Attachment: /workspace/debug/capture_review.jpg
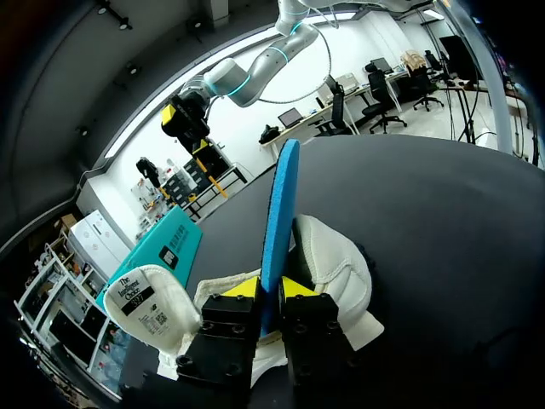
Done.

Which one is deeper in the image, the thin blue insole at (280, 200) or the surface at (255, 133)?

My answer is the surface at (255, 133).

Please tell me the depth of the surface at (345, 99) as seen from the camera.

8.2 ft from the camera.

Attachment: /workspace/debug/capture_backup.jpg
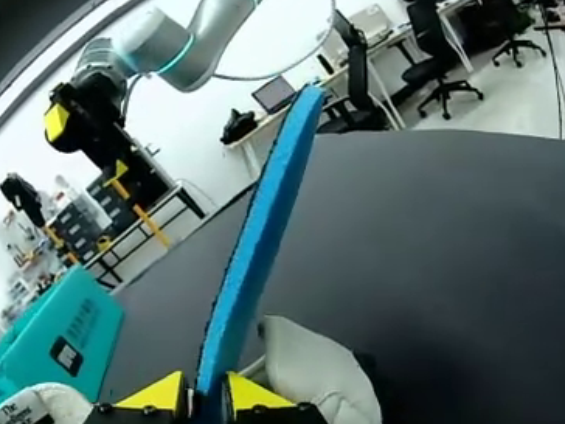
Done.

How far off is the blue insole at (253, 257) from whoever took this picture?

Somewhere near 0.3 ft.

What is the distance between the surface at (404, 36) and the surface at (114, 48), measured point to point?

~10.5 ft

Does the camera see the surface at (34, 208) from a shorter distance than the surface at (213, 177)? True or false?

true

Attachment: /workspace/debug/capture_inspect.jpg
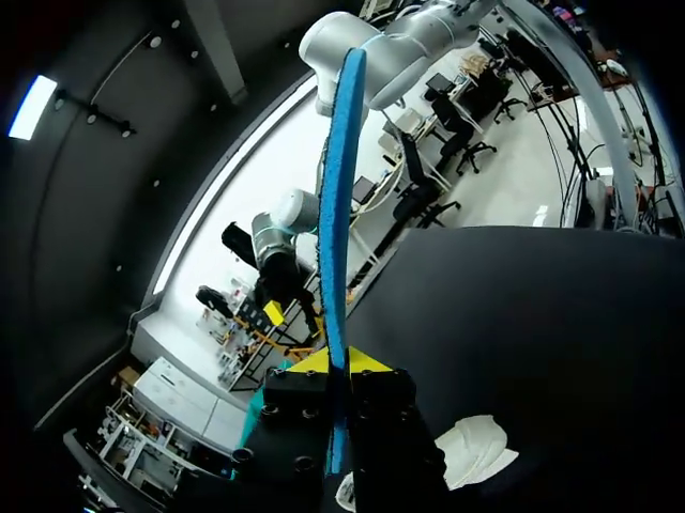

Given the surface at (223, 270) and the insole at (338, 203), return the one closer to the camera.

Closer: the insole at (338, 203)

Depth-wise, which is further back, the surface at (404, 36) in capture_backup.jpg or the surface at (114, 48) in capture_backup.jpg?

The surface at (404, 36) in capture_backup.jpg, it's more distant.

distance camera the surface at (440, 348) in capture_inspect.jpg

1.3 ft.

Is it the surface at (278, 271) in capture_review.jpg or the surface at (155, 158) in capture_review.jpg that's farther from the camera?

The surface at (155, 158) in capture_review.jpg, I'd say.

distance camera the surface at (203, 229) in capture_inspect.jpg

Approximately 9.8 ft.

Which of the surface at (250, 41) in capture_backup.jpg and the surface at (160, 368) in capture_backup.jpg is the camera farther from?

The surface at (250, 41) in capture_backup.jpg is the more distant one.

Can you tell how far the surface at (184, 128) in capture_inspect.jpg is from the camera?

Roughly 6.9 ft from the viewpoint.

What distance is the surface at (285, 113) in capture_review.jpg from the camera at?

The surface at (285, 113) in capture_review.jpg sits about 8.8 ft away.

